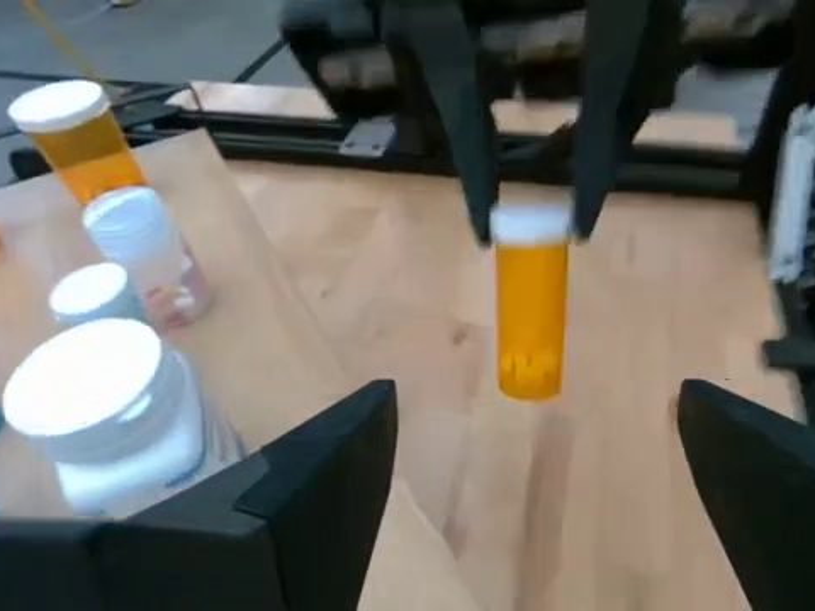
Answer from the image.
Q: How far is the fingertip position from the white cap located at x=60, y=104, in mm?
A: approximately 321 millimetres
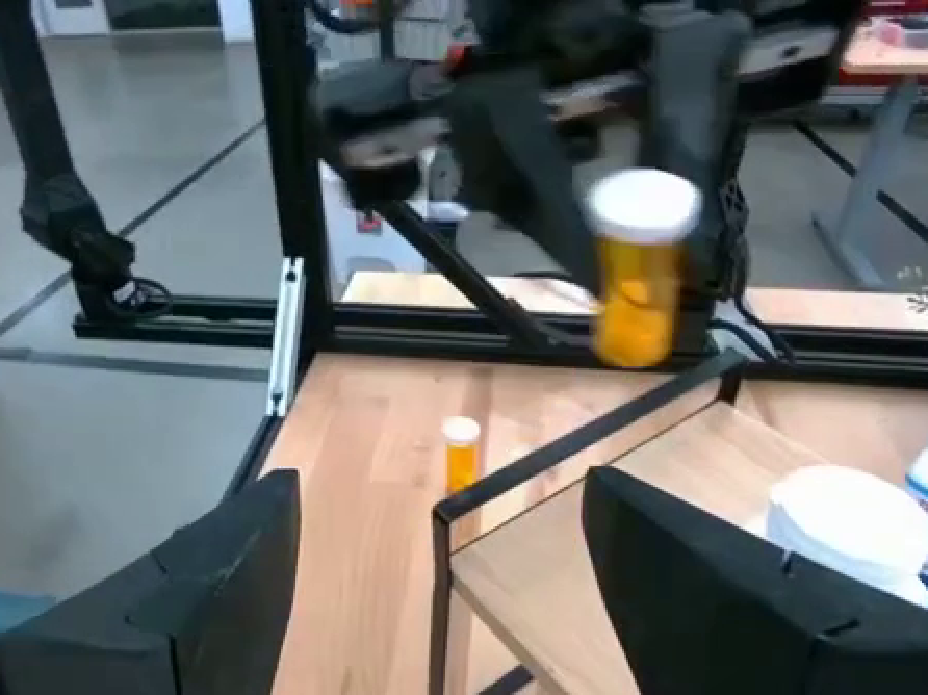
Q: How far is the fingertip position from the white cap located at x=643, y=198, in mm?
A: approximately 119 millimetres
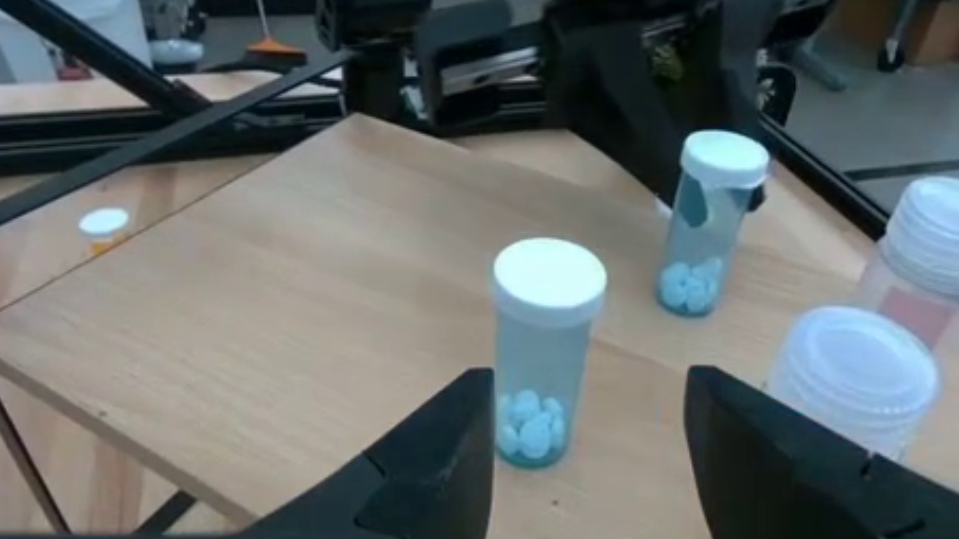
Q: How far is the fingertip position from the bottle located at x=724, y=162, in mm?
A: approximately 122 millimetres
